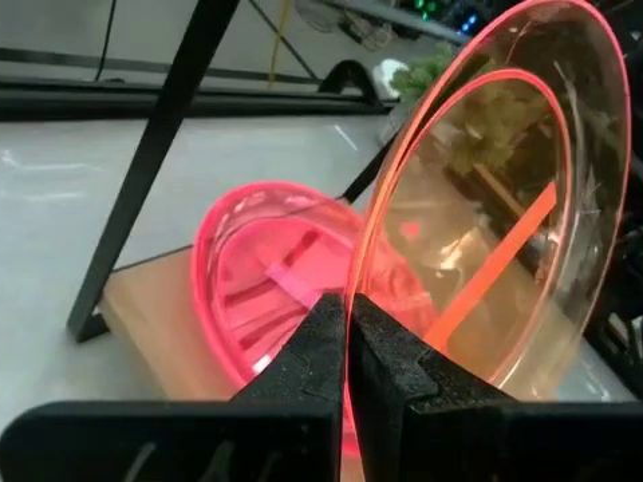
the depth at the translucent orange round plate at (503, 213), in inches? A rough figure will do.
around 7 in
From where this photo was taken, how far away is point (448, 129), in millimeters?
around 145 mm
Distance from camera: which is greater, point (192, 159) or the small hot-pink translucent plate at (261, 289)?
point (192, 159)
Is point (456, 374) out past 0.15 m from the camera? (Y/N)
N
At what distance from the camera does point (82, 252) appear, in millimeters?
around 230 mm
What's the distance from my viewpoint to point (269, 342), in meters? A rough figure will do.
around 0.21 m
